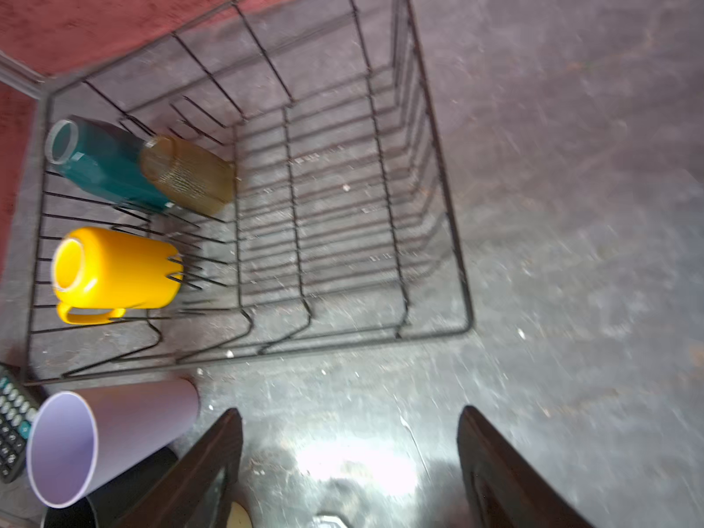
Nearer to camera: point <124, 66>, or point <86, 383>?
=> point <86, 383>
What's the camera's distance to point <571, 85>, in inches?
=> 11.9
Point <337, 342> and point <522, 163>: distance, in inches?
=> 10.3
